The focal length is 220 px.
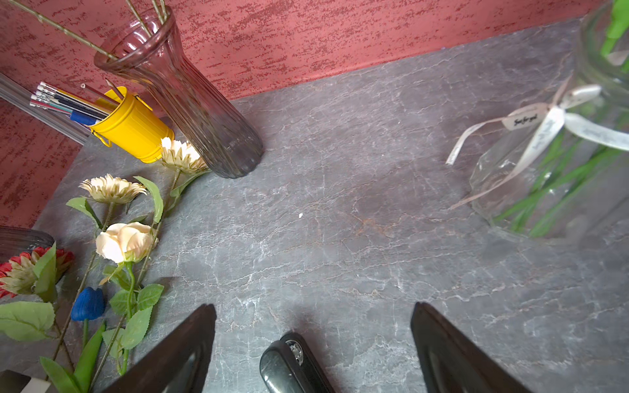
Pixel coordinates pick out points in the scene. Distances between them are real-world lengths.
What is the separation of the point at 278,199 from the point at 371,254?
0.161 m

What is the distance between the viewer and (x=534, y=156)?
165 millimetres

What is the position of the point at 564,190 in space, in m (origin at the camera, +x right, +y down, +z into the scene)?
(0.202, -0.001, 0.175)

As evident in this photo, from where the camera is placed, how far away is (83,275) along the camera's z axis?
400 mm

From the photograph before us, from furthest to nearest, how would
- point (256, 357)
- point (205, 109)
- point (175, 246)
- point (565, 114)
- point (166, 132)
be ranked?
1. point (166, 132)
2. point (175, 246)
3. point (205, 109)
4. point (256, 357)
5. point (565, 114)

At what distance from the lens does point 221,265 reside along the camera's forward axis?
1.080 feet

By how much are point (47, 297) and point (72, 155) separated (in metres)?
0.470

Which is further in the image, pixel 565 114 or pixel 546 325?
pixel 546 325

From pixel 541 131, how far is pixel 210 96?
340mm

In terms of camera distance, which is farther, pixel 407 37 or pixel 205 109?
pixel 407 37

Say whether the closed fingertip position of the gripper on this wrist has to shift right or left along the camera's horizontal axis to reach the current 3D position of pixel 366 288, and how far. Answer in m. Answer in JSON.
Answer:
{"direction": "right", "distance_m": 0.066}

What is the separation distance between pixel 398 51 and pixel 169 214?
0.523 meters

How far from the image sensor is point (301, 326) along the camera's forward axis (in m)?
0.264

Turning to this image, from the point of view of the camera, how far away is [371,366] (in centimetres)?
22.9

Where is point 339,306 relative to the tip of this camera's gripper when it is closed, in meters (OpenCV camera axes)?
(0.034, 0.075, 0.167)

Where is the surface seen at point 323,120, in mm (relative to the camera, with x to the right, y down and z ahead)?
(23, -121, 400)

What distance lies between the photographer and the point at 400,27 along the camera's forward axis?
0.392m

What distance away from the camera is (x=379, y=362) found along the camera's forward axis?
0.228m

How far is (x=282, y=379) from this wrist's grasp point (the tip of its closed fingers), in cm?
14.7

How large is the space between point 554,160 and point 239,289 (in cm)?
34.4

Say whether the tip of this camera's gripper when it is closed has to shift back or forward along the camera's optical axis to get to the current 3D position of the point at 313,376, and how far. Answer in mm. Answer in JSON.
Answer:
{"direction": "forward", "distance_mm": 123}

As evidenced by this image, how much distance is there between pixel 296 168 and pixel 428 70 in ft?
0.910

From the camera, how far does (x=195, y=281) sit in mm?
330

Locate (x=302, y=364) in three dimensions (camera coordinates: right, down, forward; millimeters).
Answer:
(-8, 163, 225)

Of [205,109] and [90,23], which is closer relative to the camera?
[205,109]

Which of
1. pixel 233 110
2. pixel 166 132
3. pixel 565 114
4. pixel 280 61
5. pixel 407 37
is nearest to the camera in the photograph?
pixel 565 114

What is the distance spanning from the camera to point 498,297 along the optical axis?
0.736 ft
